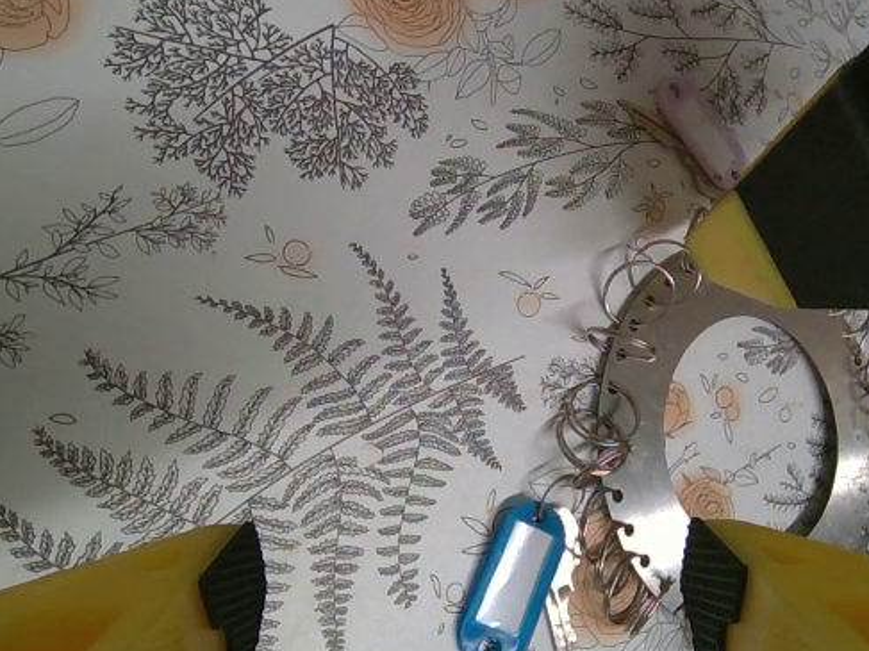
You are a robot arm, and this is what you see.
The key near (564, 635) is, relative to the gripper in this image, on the right.
To get to the spot where the blue clip near (516, 575) is, the key near (564, 635) should go, by the camera's axes, 15 mm to the left, 20 mm up and 5 mm back.
